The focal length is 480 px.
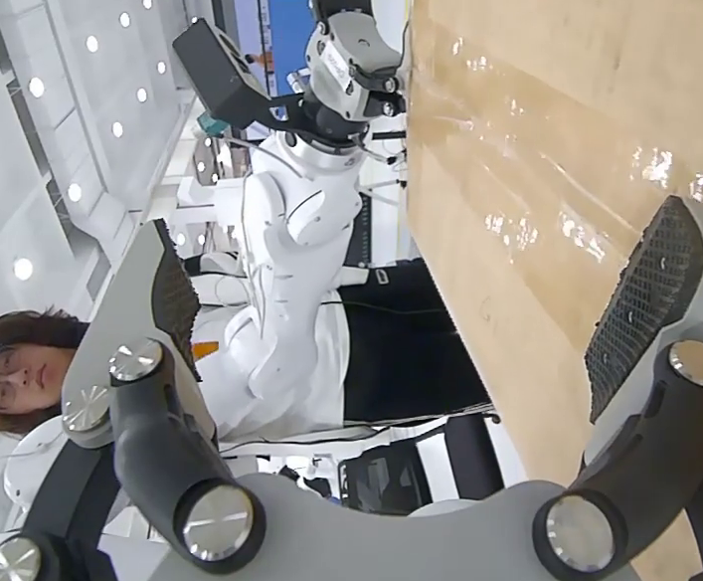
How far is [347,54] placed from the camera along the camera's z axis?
0.313 m

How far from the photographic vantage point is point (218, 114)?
292mm

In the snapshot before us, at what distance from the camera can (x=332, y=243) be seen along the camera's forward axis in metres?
0.491

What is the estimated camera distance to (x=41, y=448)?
63.4 centimetres

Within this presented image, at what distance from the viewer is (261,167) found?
1.436 feet

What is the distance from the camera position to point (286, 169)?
42.1cm

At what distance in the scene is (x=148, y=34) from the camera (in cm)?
597.6
